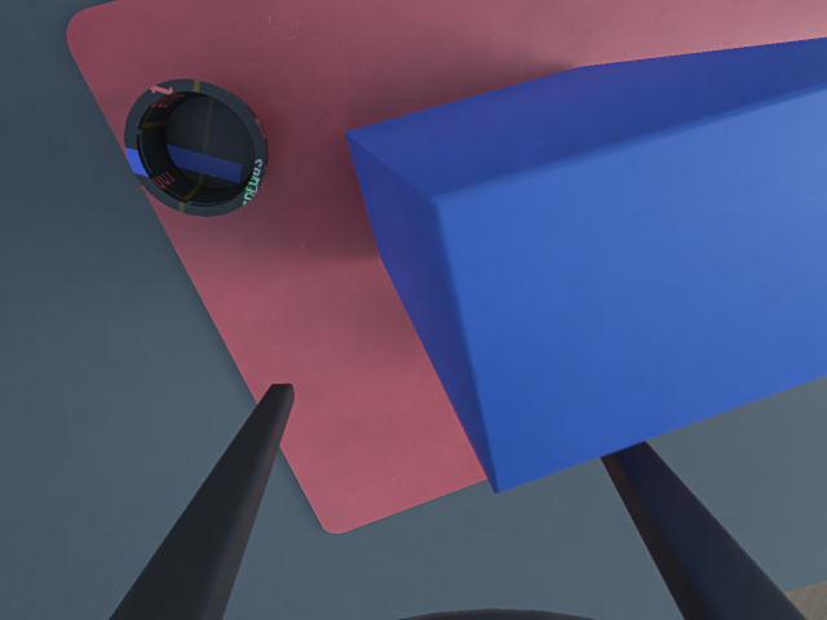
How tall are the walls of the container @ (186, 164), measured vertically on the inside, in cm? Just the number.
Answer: 3.1
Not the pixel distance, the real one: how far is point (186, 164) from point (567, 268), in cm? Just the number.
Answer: 17.2
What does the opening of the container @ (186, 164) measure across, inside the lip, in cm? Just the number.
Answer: 3.8
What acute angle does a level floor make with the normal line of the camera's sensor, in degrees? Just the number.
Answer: 63
